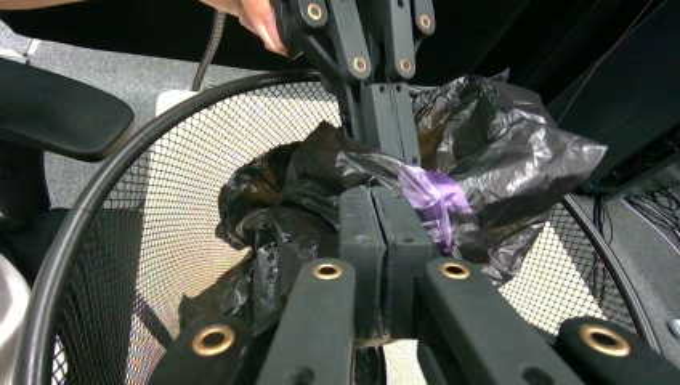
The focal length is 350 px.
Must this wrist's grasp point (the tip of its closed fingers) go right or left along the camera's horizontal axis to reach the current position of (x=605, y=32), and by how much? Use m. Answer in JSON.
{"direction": "right", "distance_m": 1.005}

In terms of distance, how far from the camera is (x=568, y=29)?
1318 millimetres

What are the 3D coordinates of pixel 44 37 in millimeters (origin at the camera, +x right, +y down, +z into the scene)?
(-1087, -575, 1276)

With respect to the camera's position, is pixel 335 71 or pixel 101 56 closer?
pixel 335 71

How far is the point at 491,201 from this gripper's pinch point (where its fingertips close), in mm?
43

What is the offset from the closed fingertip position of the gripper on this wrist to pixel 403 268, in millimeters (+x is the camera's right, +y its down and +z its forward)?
(5, 8, -37)

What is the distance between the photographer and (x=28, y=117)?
1.147 feet

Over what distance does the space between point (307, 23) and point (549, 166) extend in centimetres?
10.0

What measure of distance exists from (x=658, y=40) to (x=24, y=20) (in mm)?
2233

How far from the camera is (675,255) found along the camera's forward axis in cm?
163.5

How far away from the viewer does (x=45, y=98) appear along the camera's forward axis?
1.205ft

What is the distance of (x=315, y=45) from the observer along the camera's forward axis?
13.6cm

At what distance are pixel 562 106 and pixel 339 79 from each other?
1.77 metres

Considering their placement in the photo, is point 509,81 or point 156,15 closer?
point 156,15

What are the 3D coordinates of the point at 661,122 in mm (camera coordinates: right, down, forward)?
(1221, -268, 1307)

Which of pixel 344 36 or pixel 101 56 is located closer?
pixel 344 36

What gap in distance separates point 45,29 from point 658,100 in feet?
7.44

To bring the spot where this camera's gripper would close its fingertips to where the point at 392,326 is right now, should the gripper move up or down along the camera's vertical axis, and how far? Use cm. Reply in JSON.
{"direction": "down", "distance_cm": 2.3}

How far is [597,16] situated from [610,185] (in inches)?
28.87

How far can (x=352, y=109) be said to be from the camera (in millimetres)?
148

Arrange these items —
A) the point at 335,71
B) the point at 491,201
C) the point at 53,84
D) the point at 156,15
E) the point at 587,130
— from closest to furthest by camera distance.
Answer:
the point at 491,201, the point at 335,71, the point at 53,84, the point at 156,15, the point at 587,130

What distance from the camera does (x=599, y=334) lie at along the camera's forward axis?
0.179ft

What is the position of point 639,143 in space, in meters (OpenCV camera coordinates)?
(1.208, -0.201, 1.387)

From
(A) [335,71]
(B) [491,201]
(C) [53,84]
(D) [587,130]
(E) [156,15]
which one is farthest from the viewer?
(D) [587,130]

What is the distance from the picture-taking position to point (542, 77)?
148.4 cm

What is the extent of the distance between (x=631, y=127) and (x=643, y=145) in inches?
3.32

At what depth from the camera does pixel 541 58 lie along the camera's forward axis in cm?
142.9
